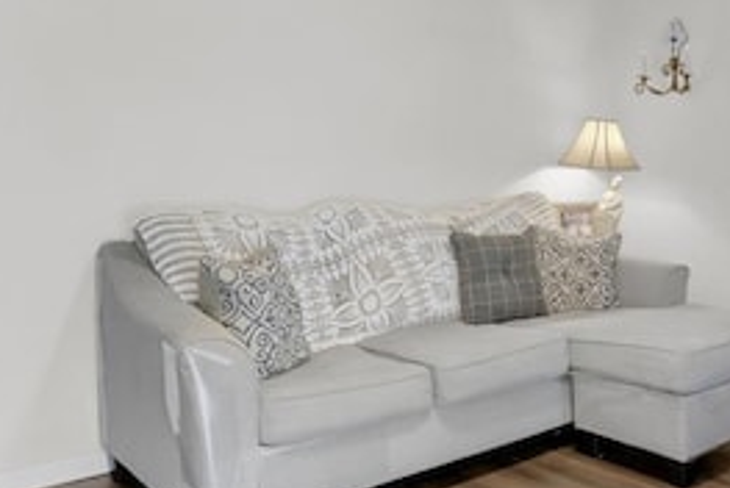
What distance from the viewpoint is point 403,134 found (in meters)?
4.01

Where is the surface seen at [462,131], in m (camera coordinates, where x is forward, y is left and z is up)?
(4.19, -0.51, 0.58)

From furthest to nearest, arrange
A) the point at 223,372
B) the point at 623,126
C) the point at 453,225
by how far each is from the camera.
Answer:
the point at 623,126, the point at 453,225, the point at 223,372

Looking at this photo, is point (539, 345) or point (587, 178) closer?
point (539, 345)

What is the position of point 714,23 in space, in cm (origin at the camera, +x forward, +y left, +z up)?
(399, -186, 118)

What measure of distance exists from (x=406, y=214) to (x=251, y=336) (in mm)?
1172

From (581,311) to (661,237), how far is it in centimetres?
120

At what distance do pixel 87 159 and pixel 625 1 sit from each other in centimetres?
303

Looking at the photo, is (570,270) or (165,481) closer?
(165,481)

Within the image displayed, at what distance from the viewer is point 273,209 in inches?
146

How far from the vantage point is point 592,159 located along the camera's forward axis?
424 centimetres

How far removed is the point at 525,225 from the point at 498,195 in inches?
18.7

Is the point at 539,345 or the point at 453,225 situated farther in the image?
the point at 453,225

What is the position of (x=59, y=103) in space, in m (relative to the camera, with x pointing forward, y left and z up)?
(3.26, 1.06, 0.53)

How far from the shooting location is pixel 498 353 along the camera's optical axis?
9.82 ft

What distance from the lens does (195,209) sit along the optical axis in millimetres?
3515

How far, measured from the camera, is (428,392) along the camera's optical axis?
285cm

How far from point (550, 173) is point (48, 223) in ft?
8.25

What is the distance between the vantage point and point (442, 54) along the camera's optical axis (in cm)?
410

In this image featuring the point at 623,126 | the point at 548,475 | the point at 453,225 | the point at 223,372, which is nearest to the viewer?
the point at 223,372

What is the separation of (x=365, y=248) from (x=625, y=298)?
1217 millimetres

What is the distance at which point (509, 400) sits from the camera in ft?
10.1

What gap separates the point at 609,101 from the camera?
4.69 meters
